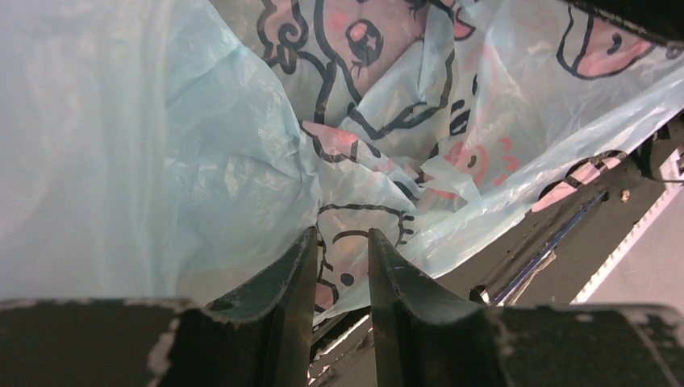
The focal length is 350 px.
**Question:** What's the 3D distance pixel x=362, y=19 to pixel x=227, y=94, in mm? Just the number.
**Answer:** 84

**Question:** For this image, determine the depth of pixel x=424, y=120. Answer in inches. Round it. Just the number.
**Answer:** 8

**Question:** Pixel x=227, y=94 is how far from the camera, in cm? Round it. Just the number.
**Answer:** 14

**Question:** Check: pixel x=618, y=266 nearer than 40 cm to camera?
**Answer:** yes

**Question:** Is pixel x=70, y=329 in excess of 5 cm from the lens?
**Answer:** no

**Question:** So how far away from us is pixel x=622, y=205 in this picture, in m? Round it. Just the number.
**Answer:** 0.29

